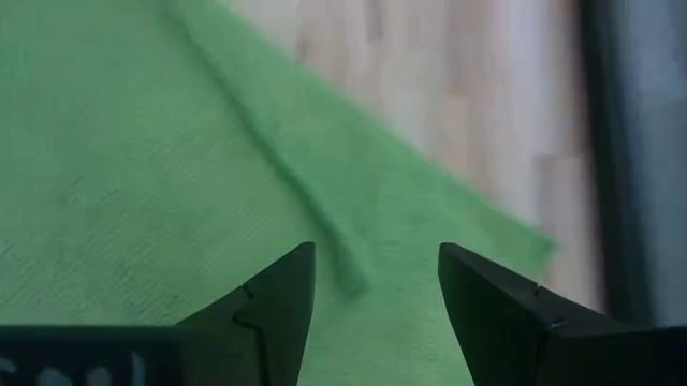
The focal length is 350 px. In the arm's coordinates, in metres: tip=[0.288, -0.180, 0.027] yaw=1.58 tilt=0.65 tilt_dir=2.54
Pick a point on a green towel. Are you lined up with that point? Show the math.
Green towel: at (191, 160)
Where the gripper would land if lowered vertically: (329, 253)
Offset right in the picture: about -0.056 m
Offset up in the picture: about 0.035 m
Picture right, in the arm's axes = (cos(yaw), sin(yaw)) = (cos(1.58), sin(1.58)) = (-0.009, 1.000)
Picture up, in the arm's axes = (-sin(yaw), cos(yaw)) = (-1.000, -0.009)
Move = offset right * picture right + offset up * picture up = -0.056 * (-0.009, 1.000) + 0.035 * (-1.000, -0.009) = (-0.034, -0.056) m
Goal = tip + move = (0.288, -0.180) + (-0.034, -0.056) = (0.254, -0.236) m
Length of the move = sqrt((-0.034)^2 + (-0.056)^2) = 0.066 m
Lined up (within 0.02 m)? 0.066 >= 0.02, so no
